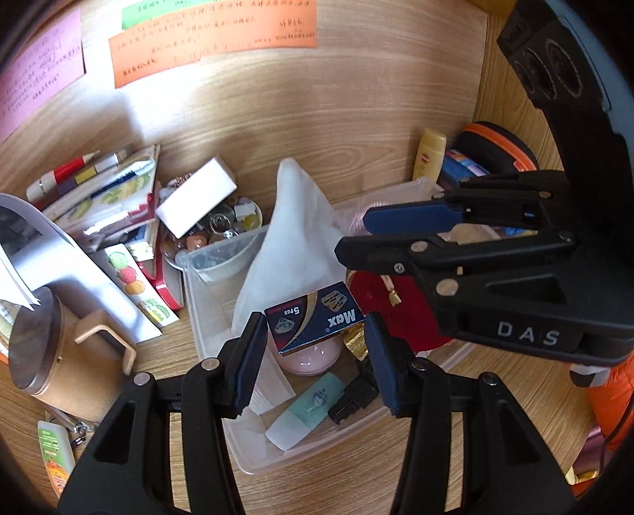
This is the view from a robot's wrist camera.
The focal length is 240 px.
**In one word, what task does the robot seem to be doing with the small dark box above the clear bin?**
Grasping

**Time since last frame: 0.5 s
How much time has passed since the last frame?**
0.5 s

**Give the depth of the white cloth bag at pixel (289, 238) relative to the camera.**
approx. 129 mm

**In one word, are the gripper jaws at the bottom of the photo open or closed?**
Open

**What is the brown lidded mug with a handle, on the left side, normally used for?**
Holding drinks

**Identify whichever of the point at (228, 314) and the point at (245, 235) lies farther from the camera.**
the point at (228, 314)

**What is the distance between the camera and the pink round jar at pixel (313, 357)?**
approx. 164 mm

